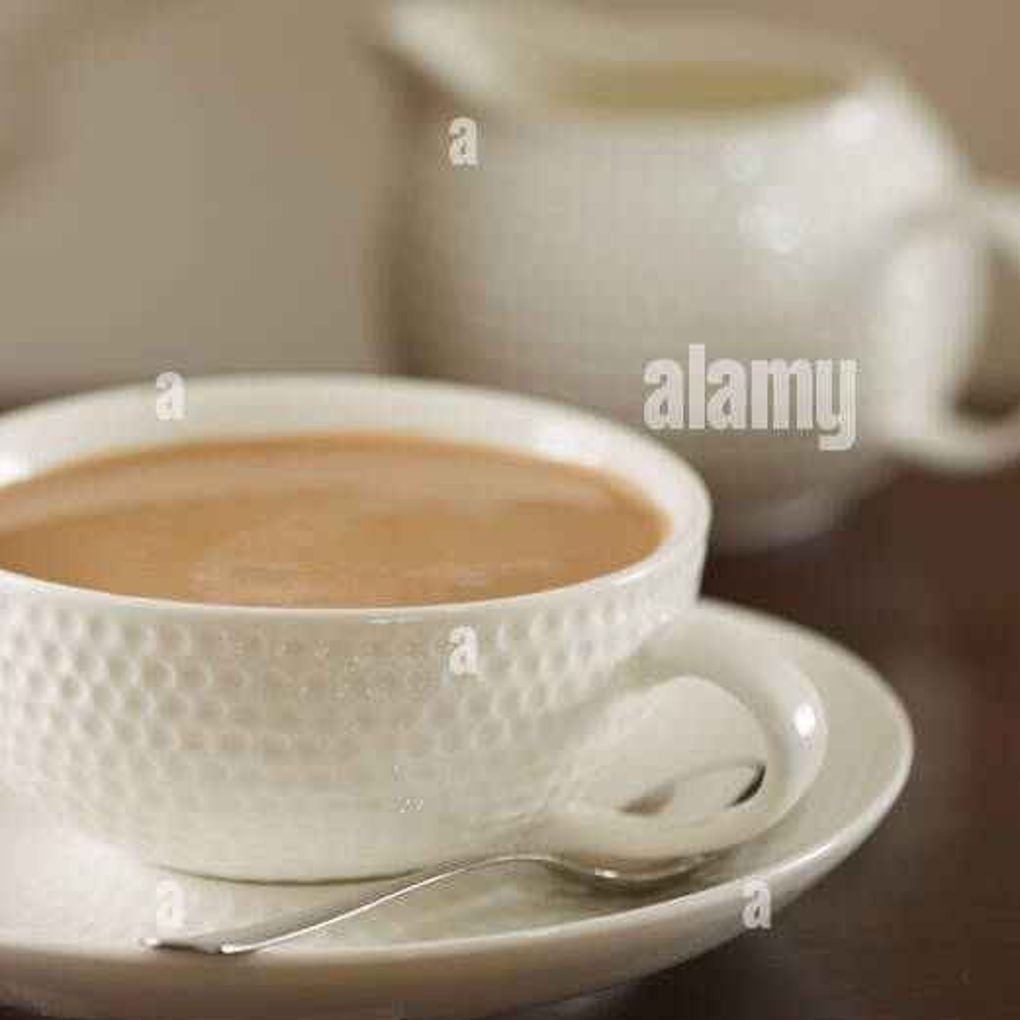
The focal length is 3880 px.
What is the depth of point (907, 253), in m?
0.665
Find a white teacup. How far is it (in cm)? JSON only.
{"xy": [331, 678], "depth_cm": 47.3}
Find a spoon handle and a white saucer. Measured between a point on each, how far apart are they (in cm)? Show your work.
Spoon handle: pixel (345, 909), depth ≈ 48.1 cm
White saucer: pixel (77, 909), depth ≈ 50.2 cm
Offset across the image ≈ 3.4 cm
Depth offset = 50.2 − 48.1 = 2.1 cm
Total distance = √(offset across the image² + depth offset²) = √(3.4² + 2.1²) = 4.0 cm
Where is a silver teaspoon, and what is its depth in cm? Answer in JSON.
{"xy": [461, 872], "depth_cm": 49.3}
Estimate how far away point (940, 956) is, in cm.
52.0
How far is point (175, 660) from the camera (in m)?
0.477
